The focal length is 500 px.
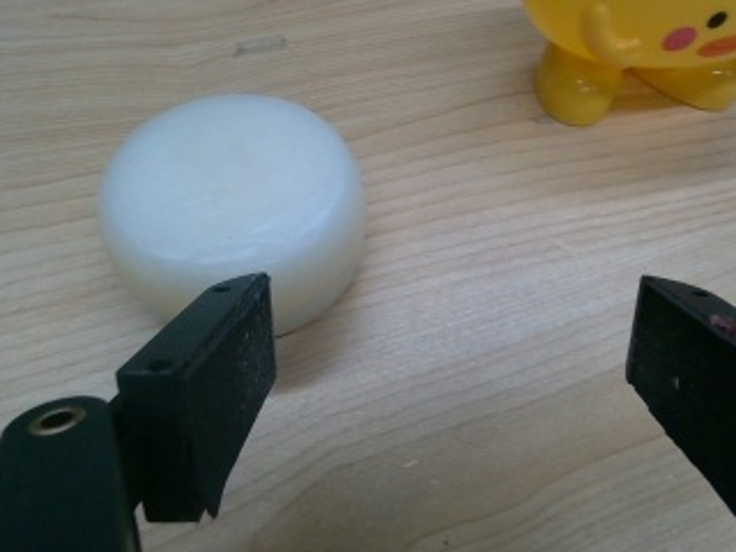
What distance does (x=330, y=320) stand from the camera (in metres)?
0.145

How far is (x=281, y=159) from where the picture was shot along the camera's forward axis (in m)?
0.127

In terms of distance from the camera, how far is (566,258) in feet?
0.517

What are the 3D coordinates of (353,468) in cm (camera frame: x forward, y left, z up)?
(12.3, 0.4, -4.7)

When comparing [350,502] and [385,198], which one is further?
[385,198]

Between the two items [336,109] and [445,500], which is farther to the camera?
[336,109]

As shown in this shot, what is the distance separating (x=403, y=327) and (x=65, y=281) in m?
0.099

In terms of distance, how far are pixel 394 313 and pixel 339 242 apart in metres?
0.033

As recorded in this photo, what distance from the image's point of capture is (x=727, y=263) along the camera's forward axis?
157mm

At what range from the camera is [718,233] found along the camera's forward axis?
16.4 centimetres

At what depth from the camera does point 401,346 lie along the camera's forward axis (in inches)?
5.54

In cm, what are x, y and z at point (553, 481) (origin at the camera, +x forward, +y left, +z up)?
(12.1, -4.6, -5.2)

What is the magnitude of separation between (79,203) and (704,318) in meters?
0.175

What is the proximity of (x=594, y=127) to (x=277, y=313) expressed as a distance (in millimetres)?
147

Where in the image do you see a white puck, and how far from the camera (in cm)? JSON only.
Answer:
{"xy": [231, 212], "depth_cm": 11.8}

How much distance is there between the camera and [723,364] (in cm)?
6.7

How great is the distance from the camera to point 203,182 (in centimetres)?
12.2
